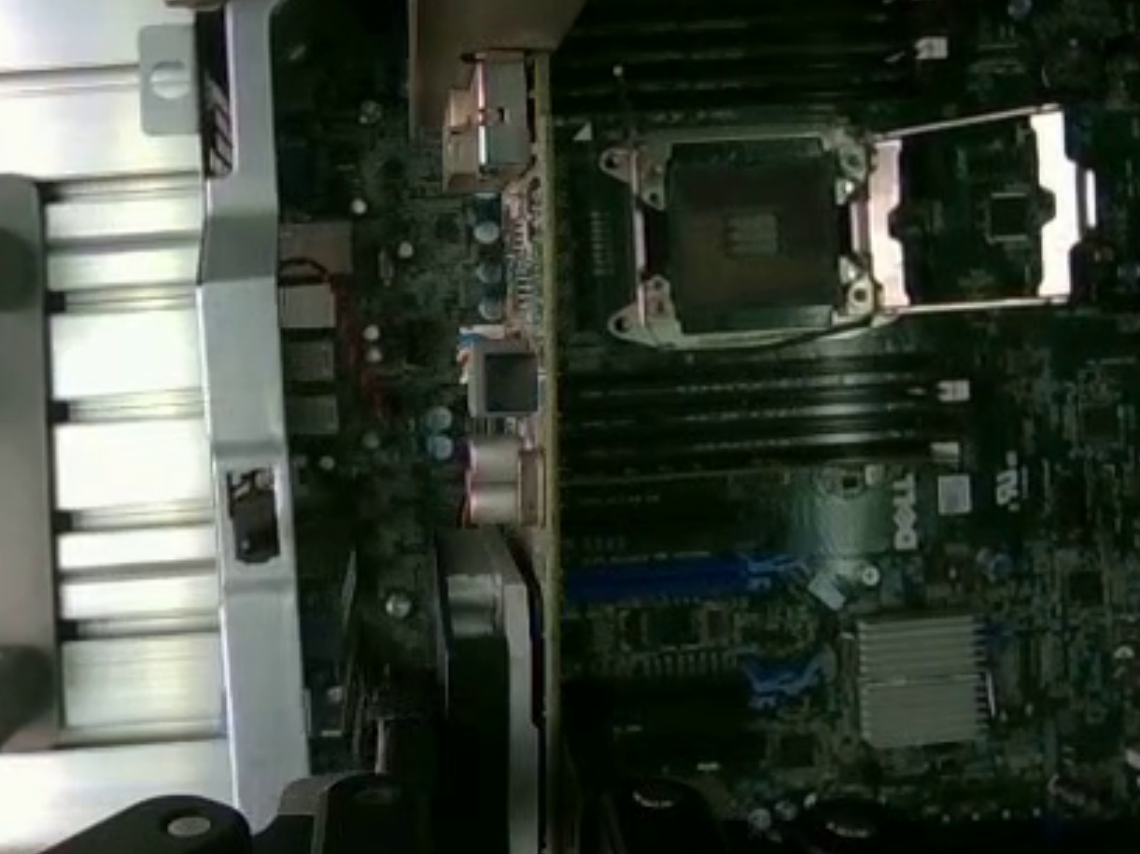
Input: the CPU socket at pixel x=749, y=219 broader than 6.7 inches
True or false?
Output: False.
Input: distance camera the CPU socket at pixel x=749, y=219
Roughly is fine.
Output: Around 38 centimeters.
